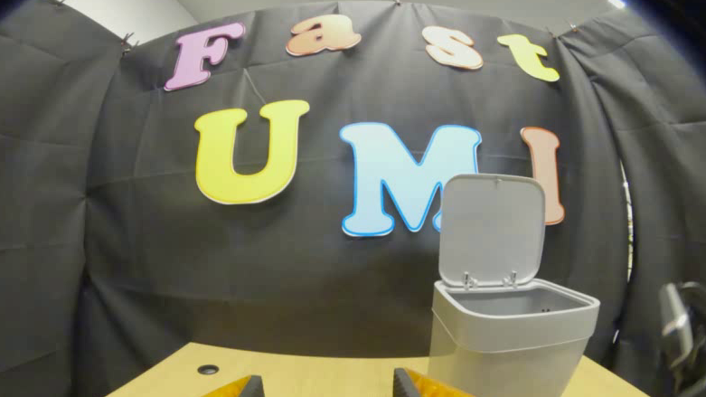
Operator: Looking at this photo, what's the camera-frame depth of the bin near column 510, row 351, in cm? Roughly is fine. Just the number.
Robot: 27
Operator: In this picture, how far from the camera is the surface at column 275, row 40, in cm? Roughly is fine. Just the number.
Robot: 92
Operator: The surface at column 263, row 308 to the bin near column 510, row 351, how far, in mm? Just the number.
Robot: 684
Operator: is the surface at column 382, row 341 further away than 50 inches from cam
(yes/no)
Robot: no
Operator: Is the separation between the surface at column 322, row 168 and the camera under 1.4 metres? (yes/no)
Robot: yes
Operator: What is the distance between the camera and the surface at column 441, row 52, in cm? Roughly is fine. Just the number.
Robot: 94
